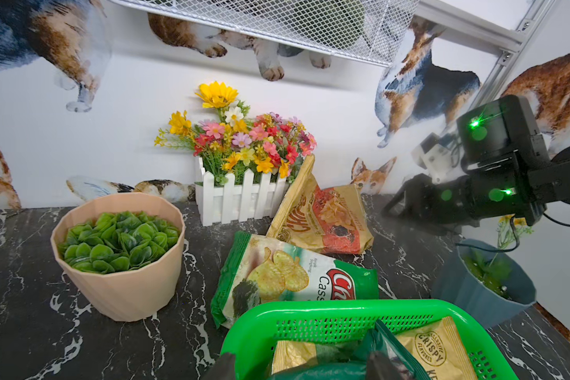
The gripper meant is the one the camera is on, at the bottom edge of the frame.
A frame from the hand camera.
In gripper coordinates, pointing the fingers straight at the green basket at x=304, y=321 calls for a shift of 2mm to the left and 176mm down.
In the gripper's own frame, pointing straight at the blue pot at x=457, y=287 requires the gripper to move down.
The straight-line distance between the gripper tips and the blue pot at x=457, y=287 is 449mm.
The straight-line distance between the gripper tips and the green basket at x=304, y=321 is 253mm.
